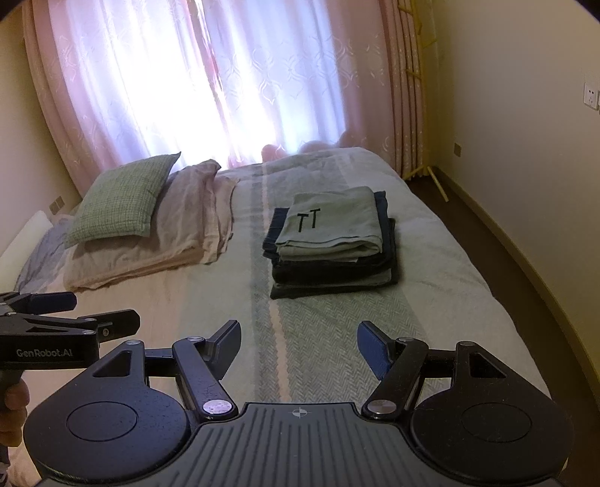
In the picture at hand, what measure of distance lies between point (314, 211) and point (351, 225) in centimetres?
10.4

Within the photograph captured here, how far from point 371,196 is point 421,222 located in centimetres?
19.3

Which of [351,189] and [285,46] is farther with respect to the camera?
[285,46]

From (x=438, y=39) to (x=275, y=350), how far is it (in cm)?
193.3

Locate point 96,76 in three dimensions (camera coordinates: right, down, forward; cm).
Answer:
(-125.6, -113.1, 116.1)

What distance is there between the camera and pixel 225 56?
1284 mm

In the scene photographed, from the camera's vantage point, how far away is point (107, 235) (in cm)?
77.1

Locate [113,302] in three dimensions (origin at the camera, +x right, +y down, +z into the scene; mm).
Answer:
(-587, 163, 762)

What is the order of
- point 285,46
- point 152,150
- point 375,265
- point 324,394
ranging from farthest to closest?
point 152,150 → point 285,46 → point 375,265 → point 324,394

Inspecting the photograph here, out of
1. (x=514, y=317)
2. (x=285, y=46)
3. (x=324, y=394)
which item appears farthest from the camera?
(x=285, y=46)

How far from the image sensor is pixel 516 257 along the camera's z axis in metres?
1.207

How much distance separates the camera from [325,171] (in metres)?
1.087

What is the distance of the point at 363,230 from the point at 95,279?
91.1 cm

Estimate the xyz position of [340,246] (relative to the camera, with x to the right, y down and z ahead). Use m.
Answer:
(0.098, -0.013, 0.559)

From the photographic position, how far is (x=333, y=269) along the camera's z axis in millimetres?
618

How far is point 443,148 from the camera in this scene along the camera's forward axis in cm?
173.0

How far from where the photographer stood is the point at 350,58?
1.356 meters

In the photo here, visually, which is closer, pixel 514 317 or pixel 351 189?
pixel 351 189

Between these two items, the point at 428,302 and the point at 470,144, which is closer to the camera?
the point at 428,302

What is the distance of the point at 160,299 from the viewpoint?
736mm

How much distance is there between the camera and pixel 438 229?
72.3 centimetres

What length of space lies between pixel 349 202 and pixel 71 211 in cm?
212.9

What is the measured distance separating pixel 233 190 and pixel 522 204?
4.804 ft
